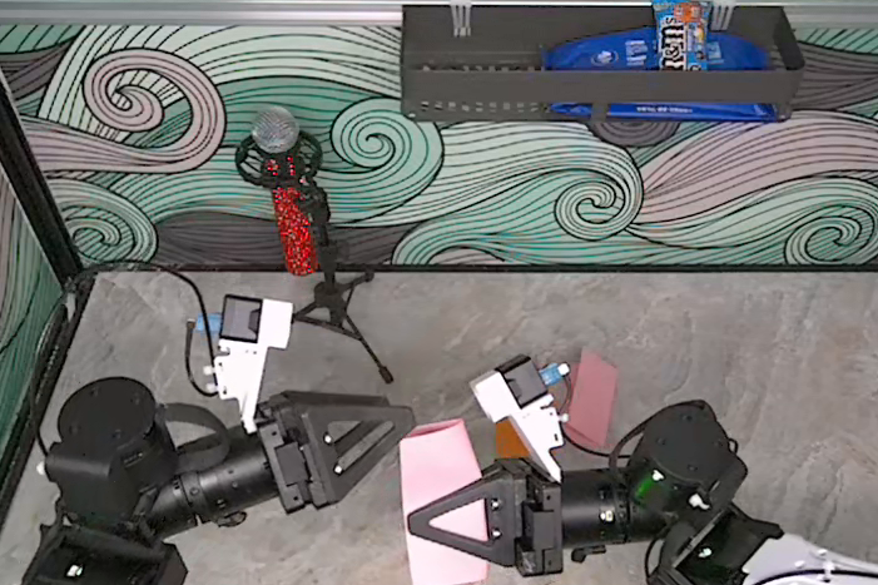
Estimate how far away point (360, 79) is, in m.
1.07
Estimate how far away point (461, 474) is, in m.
0.65
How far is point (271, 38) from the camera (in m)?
1.03
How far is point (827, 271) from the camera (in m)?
1.25
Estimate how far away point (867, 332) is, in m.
1.17
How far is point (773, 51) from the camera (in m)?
0.96
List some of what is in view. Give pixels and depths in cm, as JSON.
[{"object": "blue snack packet", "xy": [681, 40], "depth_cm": 91.7}]
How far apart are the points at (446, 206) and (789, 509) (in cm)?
56.2
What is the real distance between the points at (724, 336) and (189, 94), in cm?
72.6
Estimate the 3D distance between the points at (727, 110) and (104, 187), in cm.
77.7
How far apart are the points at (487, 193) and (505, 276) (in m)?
0.12
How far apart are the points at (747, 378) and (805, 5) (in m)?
0.43
